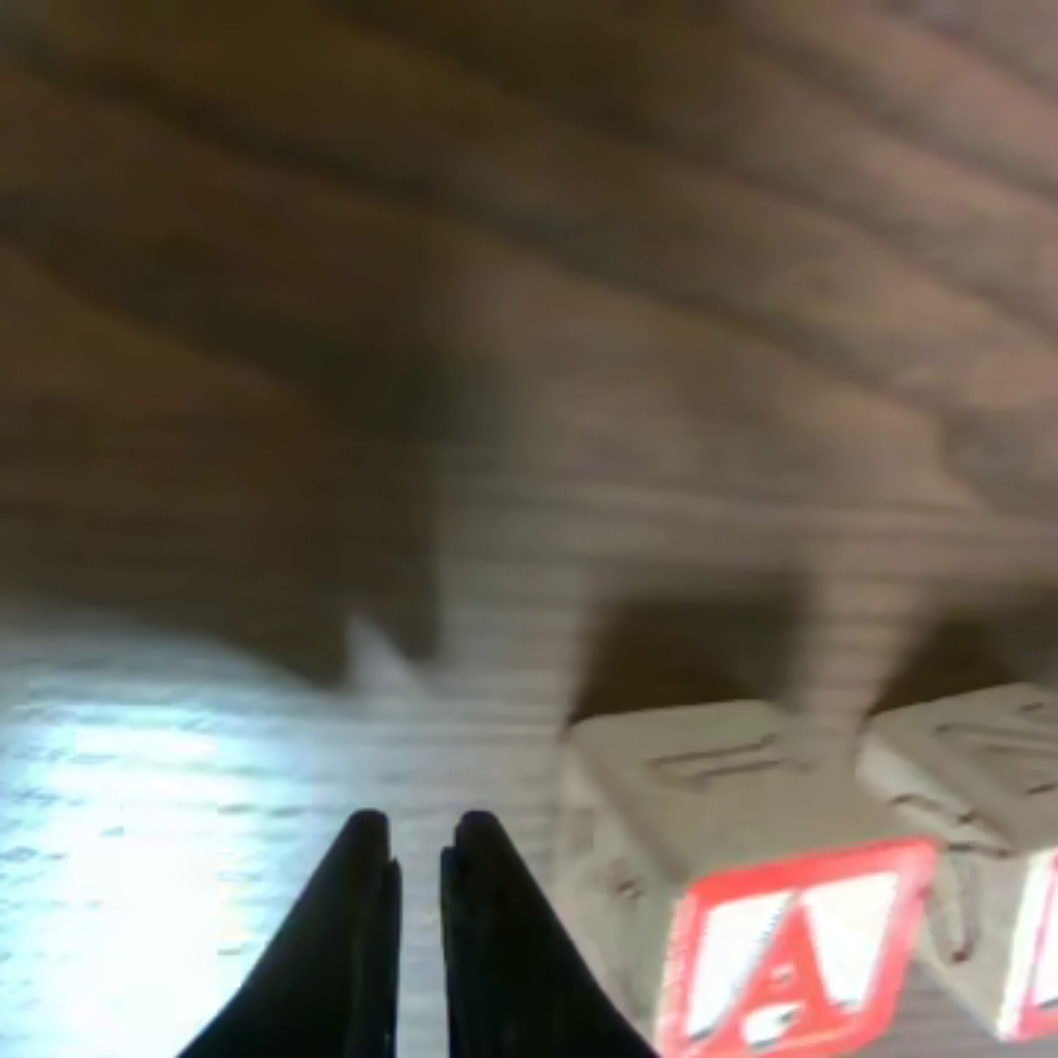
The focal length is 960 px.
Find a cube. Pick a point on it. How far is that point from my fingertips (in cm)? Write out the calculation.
Where the fingertips would meet: at (403, 868), depth ≈ 9.5 cm
Cube: at (742, 871), depth ≈ 9.5 cm
Ahead = object depth - fingertip depth = 9.5 - 9.5 = 0.0 cm
Right of the fingertips ≈ 3.4 cm
Down from the fingertips ≈ 0.0 cm
Straight-line distance = √(ahead² + right² + down²) = √(0.0² + 3.4² + 0.0²) = 3.4 cm
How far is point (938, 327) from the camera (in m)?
0.115
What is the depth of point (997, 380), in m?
0.119
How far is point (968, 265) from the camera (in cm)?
11.3
